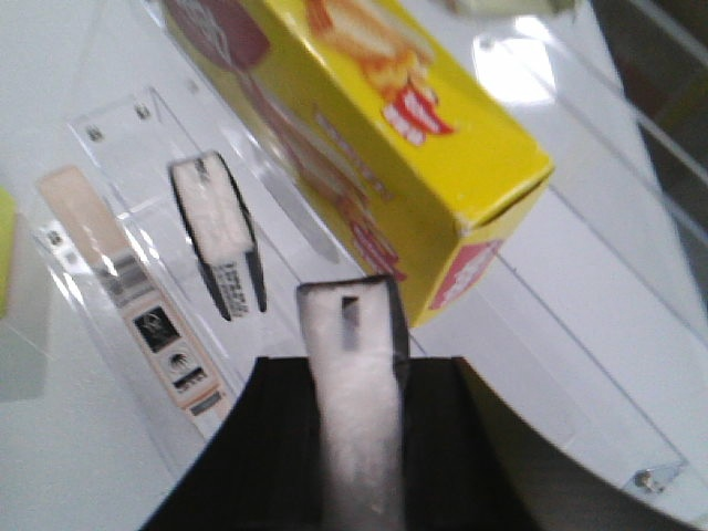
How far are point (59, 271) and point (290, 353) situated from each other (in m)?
0.167

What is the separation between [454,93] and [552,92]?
39.6cm

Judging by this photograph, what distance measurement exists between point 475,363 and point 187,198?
23.7 cm

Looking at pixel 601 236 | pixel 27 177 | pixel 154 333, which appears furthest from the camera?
pixel 601 236

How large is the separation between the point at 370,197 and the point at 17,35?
42.8 centimetres

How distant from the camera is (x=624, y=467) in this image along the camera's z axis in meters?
0.363

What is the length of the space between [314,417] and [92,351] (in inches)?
12.06

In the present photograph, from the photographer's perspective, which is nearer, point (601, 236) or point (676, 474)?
point (676, 474)

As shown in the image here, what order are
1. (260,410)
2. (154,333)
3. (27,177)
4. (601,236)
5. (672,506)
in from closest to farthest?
1. (260,410)
2. (154,333)
3. (672,506)
4. (27,177)
5. (601,236)

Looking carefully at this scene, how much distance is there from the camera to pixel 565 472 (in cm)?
7.7

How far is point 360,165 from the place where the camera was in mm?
182

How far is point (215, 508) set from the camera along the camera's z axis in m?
0.073

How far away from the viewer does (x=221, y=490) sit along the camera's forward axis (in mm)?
76

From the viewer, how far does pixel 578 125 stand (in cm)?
49.9

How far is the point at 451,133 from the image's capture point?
160mm

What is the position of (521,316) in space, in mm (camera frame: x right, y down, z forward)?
(126, 47, 403)

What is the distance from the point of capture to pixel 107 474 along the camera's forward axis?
325mm

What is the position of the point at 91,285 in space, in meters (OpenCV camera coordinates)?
(-0.175, 0.023, 0.371)

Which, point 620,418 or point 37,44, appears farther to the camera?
point 37,44

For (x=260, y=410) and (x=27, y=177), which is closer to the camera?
(x=260, y=410)

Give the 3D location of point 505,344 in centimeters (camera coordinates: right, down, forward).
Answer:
(11.1, 6.6, 39.2)

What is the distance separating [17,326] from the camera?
0.356m

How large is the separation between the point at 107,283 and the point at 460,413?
237mm
